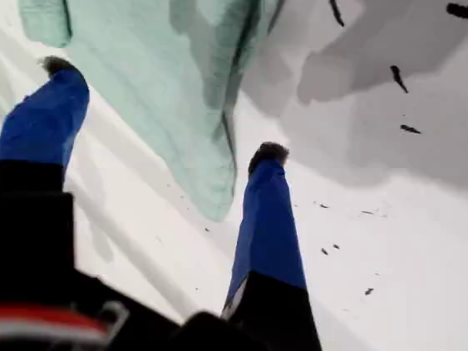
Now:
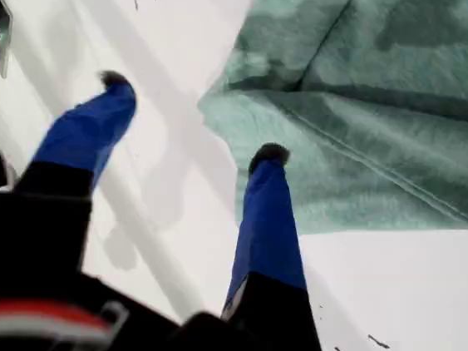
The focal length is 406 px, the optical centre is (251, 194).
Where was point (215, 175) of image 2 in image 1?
[102, 132]
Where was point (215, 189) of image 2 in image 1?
[109, 146]
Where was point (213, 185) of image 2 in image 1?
[106, 144]
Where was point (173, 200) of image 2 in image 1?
[104, 179]
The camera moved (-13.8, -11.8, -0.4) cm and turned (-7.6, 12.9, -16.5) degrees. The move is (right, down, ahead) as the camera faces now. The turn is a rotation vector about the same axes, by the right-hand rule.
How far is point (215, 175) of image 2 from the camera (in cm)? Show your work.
Same point in image 1: (102, 132)
Lens distortion: small
Without the rotation = (102, 132) rotated by (7.6, -12.9, 16.5) degrees = (17, 4)
Disparity in x = 17 − 215 = -198 px
Pixels from centre = 17 − 251 = -234 px
Depth = (focal length × move right − pixels from centre × move ahead) / disparity = (406 × (-13.8) − (-234) × (-0.4)) / (-198) = (-5602.8 − 93.6) / (-198) = -5696.4 / (-198) = 28.8 cm
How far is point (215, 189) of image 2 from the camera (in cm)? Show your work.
Same point in image 1: (109, 146)
Lens distortion: small
Without the rotation = (109, 146) rotated by (7.6, -12.9, 16.5) degrees = (22, 23)
Disparity in x = 22 − 215 = -193 px
Pixels from centre = 22 − 251 = -229 px
Depth = (focal length × move right − pixels from centre × move ahead) / disparity = (406 × (-13.8) − (-229) × (-0.4)) / (-193) = (-5602.8 − 91.6) / (-193) = -5694.4 / (-193) = 29.5 cm
